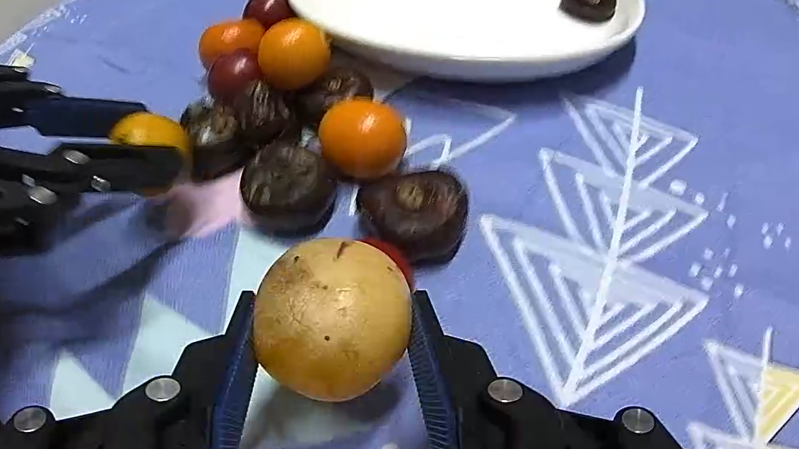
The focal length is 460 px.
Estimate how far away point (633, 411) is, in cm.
6.3
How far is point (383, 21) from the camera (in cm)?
29.7
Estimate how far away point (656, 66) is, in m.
0.239
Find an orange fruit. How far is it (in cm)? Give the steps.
Pixel: (363, 136)
Opposite edges: (320, 124), (403, 153)
Size in the image = √((403 − 320)² + (153 − 124)²) = 88 px
True size ≈ 3.9 cm
Distance from the camera = focal length × true size / size in the image = 460 × 3.9 / 88 = 20.4 cm
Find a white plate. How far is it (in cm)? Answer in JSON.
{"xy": [471, 2], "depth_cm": 30.4}
